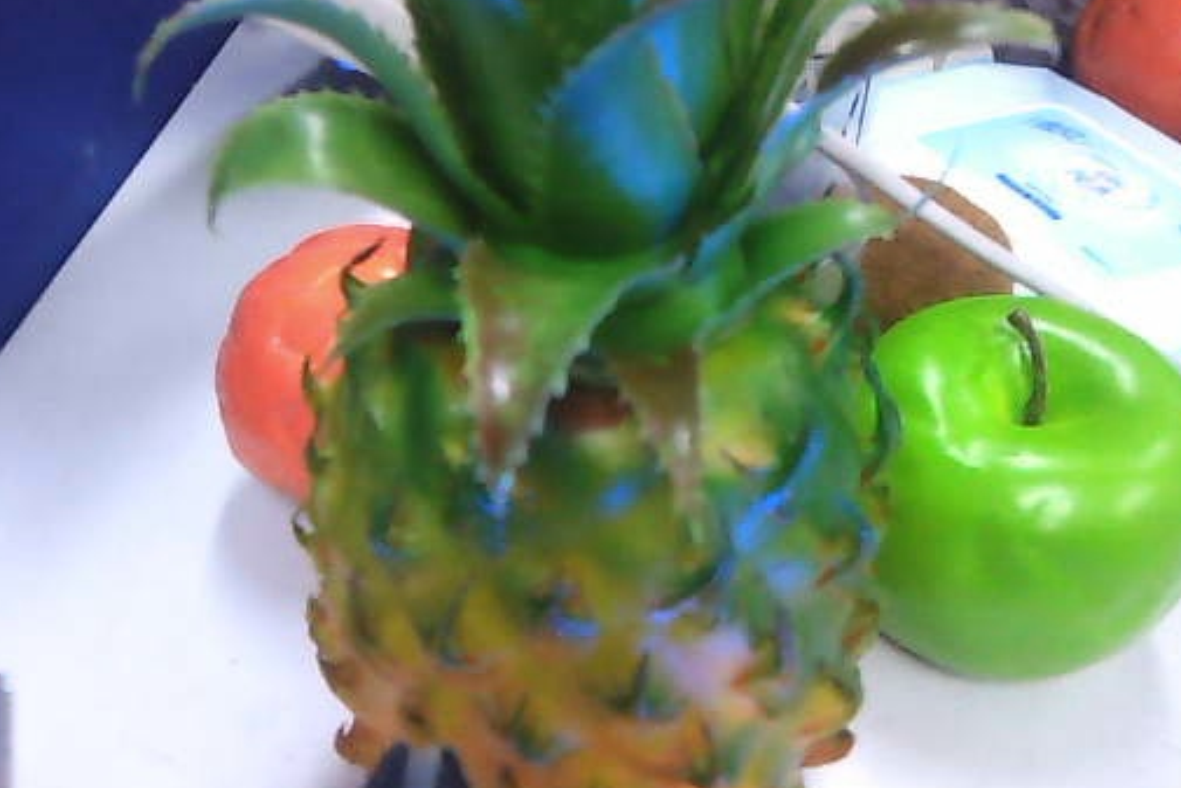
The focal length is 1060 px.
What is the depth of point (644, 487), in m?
0.131
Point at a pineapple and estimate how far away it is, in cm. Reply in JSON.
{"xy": [576, 478], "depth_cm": 13.1}
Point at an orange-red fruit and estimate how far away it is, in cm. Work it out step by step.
Location: (277, 361)
Edge pixels: (242, 463), (346, 226)
Size in pixels = √((346 - 242)² + (463 - 226)²) = 259 px
Actual size ≈ 6.4 cm
Depth = focal length × actual size / size in pixels = 1060 × 6.4 / 259 = 26.2 cm
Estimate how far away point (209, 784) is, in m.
0.227
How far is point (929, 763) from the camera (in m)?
0.220
